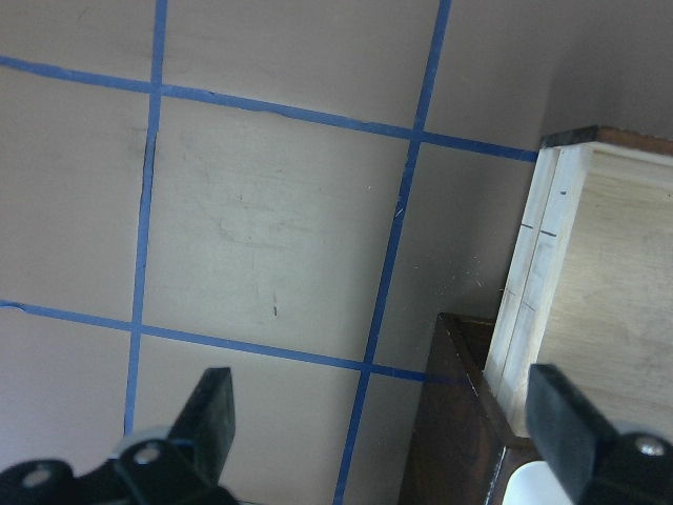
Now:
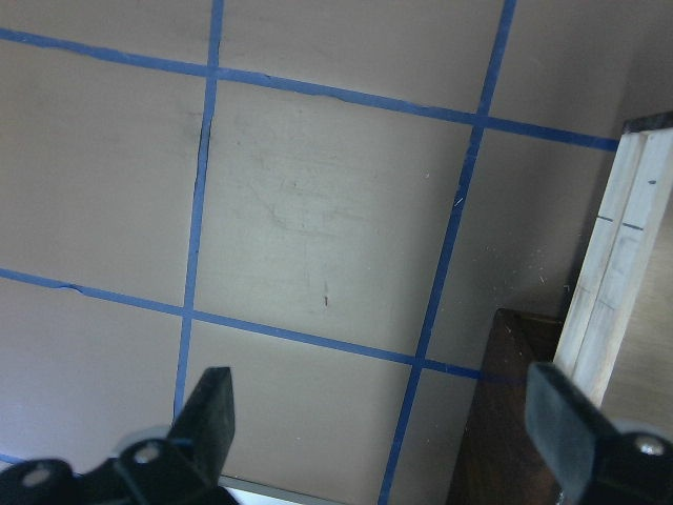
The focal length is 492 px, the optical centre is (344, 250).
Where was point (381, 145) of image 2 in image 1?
[324, 159]
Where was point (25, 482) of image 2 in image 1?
on the gripper
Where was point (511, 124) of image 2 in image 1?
[445, 139]
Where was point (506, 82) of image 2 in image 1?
[439, 99]
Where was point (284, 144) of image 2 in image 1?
[229, 159]
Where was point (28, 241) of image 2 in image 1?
out of view
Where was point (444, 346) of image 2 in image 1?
[390, 351]
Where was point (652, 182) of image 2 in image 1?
[563, 193]
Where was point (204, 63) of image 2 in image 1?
[147, 80]
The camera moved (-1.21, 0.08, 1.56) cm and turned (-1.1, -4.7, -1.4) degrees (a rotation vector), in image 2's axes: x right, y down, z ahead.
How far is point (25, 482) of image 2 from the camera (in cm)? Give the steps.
Same point in image 1: it moves with the camera, so can't triangulate
Estimated depth ≈ 9.0 cm
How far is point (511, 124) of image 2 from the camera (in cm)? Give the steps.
Same point in image 1: (445, 139)
Lens distortion: small
Without the rotation = (445, 139) rotated by (1.1, 4.7, 1.4) degrees = (491, 130)
Disparity in x = 491 − 511 = -20 px
Pixels from centre = 491 − 344 = 147 px
Depth = (focal length × move right − pixels from centre × move ahead) / disparity = (492 × (-1.21) − 147 × 1.56) / (-20) = (-595.32 − 229.32) / (-20) = -824.64 / (-20) = 41.2 cm
